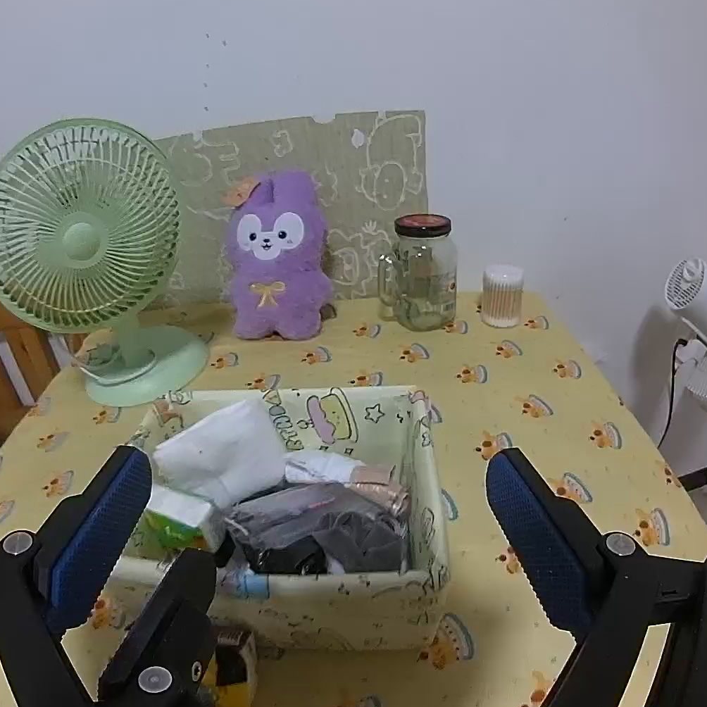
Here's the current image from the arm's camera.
Question: Give an estimate of the overall length of the purple plush rabbit.
Answer: Approx. 8.9 inches

Question: The purple plush rabbit width?
Answer: Approx. 4.7 inches

Question: Need to know the nearer one: the green desk fan or the white cloth @ [229, 457].
Answer: The white cloth

Question: If I'm looking through this camera, how far away is the purple plush rabbit?
Answer: Approx. 21.4 inches

